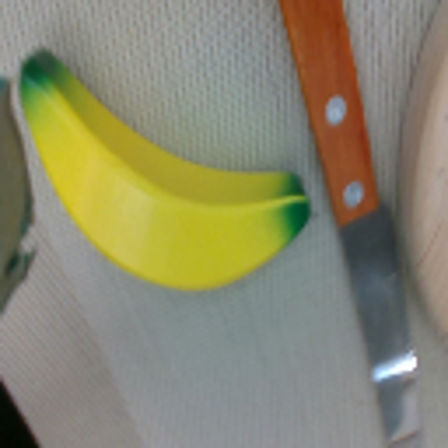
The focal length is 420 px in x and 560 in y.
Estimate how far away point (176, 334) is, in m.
0.165
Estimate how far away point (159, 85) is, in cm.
13.9
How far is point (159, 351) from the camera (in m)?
0.167
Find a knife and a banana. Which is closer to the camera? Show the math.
Knife: at (344, 183), depth ≈ 14.1 cm
Banana: at (162, 197), depth ≈ 12.1 cm
Comparison: 12.1 < 14.1
Closer to the camera: banana
